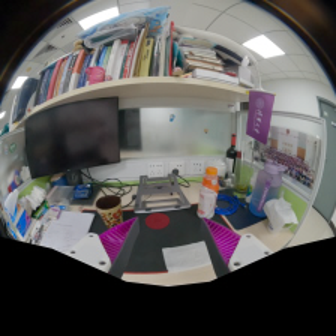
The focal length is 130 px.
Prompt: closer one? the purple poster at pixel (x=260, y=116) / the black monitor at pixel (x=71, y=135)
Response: purple poster

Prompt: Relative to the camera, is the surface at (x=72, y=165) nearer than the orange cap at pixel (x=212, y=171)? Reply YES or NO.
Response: NO

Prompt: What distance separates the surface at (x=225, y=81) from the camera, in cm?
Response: 37.9

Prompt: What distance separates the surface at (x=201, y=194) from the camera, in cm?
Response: 42.5

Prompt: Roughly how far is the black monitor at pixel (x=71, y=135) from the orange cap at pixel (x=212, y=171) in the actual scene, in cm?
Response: 59.8

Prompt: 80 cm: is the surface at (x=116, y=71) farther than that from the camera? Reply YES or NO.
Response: NO

